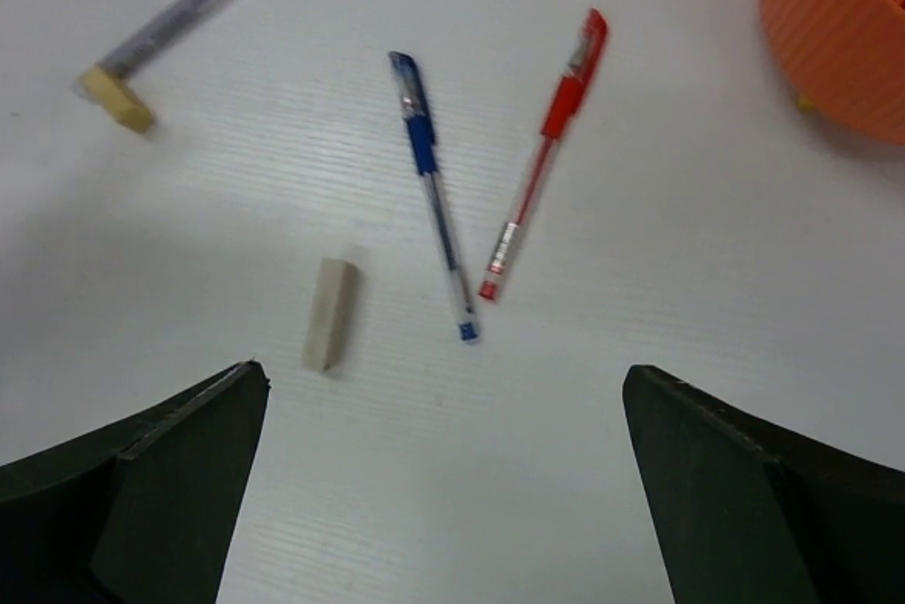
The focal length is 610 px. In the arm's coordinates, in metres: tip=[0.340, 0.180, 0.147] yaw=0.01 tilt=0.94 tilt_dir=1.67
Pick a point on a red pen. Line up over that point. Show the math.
Red pen: at (581, 67)
Where the gripper would land: (485, 360)
Error right in the picture ≈ 0.048 m
Error up in the picture ≈ 0.141 m
Picture right, in the arm's axes = (cos(yaw), sin(yaw)) = (cos(0.01), sin(0.01)) = (1.000, 0.010)
Picture up, in the arm's axes = (-sin(yaw), cos(yaw)) = (-0.010, 1.000)
Move = error right * picture right + error up * picture up = 0.048 * (1.000, 0.010) + 0.141 * (-0.010, 1.000) = (0.047, 0.141) m
New position = tip + move = (0.340, 0.180) + (0.047, 0.141) = (0.387, 0.321) m
Length of the move = sqrt(0.047^2 + 0.141^2) = 0.149 m
Lined up before the move (within 0.02 m)? 0.149 >= 0.02, so no
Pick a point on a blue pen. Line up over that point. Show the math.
Blue pen: at (417, 116)
Where the gripper would land: (485, 360)
Error right in the picture ≈ -0.031 m
Error up in the picture ≈ 0.119 m
Picture right, in the arm's axes = (cos(yaw), sin(yaw)) = (cos(0.01), sin(0.01)) = (1.000, 0.010)
Picture up, in the arm's axes = (-sin(yaw), cos(yaw)) = (-0.010, 1.000)
Move = error right * picture right + error up * picture up = -0.031 * (1.000, 0.010) + 0.119 * (-0.010, 1.000) = (-0.032, 0.119) m
New position = tip + move = (0.340, 0.180) + (-0.032, 0.119) = (0.308, 0.299) m
Length of the move = sqrt((-0.032)^2 + 0.119^2) = 0.123 m
Lined up before the move (within 0.02 m)? 0.123 >= 0.02, so no
